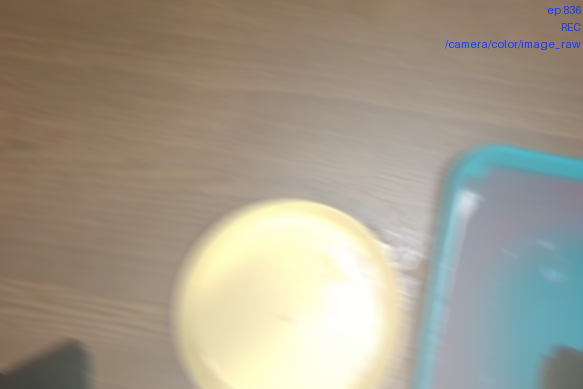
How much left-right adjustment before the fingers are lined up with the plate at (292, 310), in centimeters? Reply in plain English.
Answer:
2.3 cm left, roughly.
